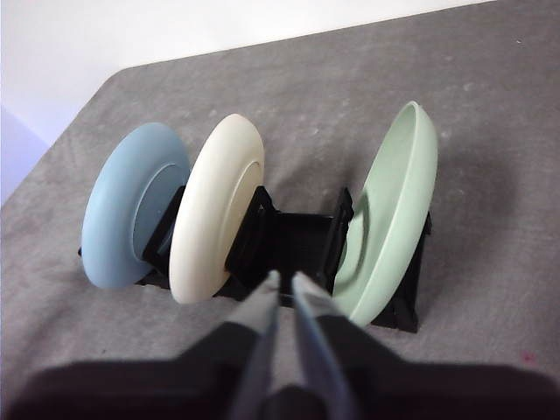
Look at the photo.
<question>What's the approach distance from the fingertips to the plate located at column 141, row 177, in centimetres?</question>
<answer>27.5 cm</answer>
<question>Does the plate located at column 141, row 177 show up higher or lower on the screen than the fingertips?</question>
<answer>Higher</answer>
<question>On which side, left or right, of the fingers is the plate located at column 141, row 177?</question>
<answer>Left</answer>
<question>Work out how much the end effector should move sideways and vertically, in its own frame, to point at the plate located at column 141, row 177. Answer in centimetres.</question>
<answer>14.9 cm left / 4.4 cm down</answer>
